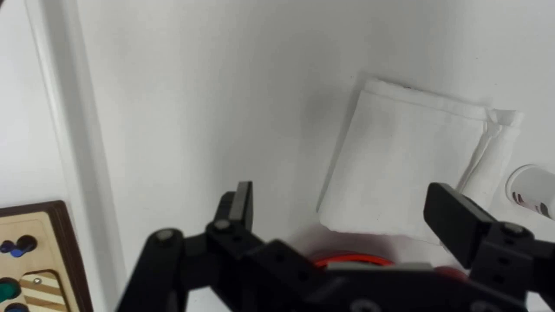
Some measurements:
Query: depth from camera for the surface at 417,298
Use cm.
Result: 8.6 cm
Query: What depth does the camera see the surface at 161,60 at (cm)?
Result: 28.5 cm
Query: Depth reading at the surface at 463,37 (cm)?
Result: 30.6 cm
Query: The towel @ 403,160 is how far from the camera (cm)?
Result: 32.6 cm
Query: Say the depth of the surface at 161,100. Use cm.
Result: 29.6 cm
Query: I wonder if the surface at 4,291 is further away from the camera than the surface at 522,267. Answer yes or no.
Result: Yes
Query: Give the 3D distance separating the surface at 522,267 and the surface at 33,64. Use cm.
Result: 35.5 cm
